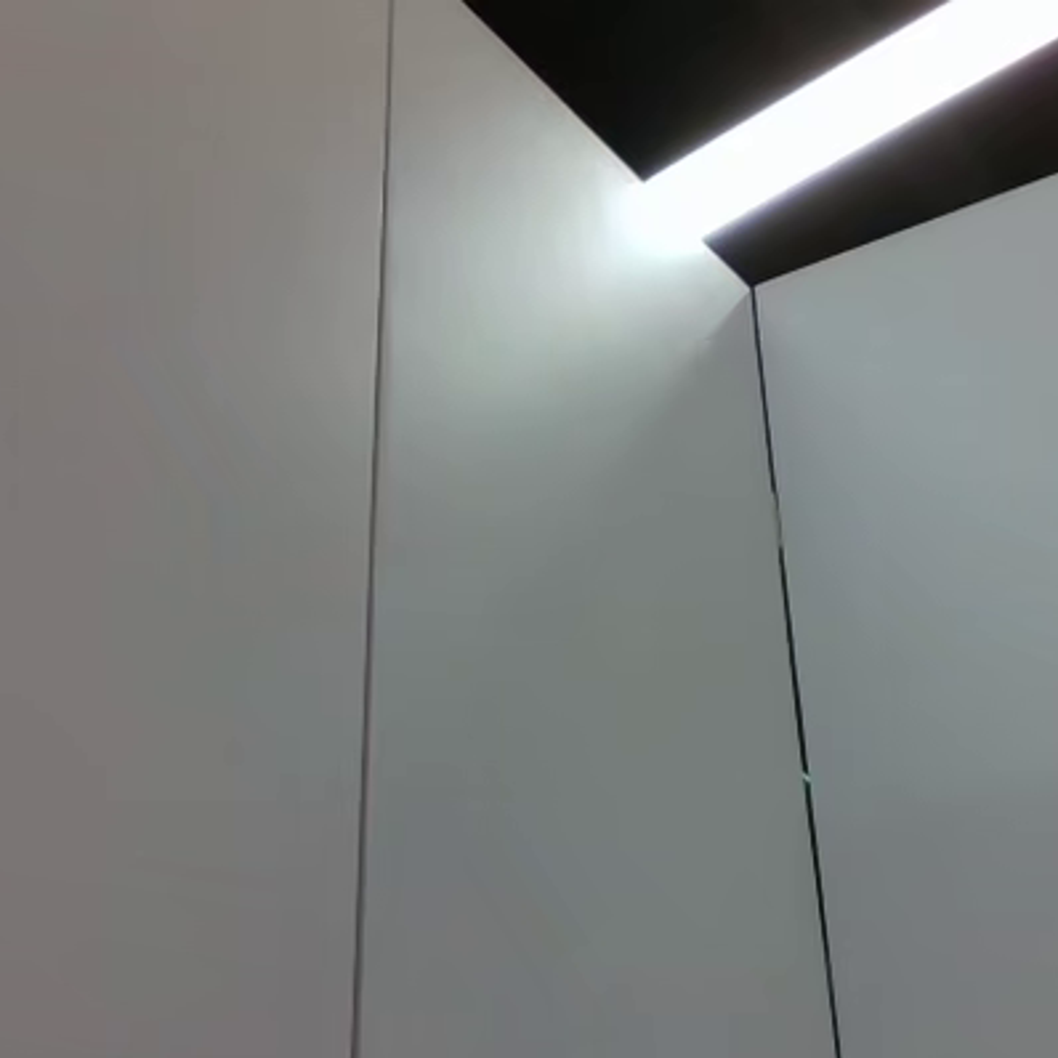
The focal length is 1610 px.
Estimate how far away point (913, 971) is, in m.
0.981
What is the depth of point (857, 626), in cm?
106.7
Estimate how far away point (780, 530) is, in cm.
112.8
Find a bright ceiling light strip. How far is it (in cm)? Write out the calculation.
Pixel: (721, 184)
Edges: (855, 58), (894, 128)
Apparent size = √((894 − 855)² + (128 − 58)²) = 80 px
True size ≈ 9.7 cm
Depth = focal length × true size / apparent size = 1610 × 9.7 / 80 = 195.2 cm
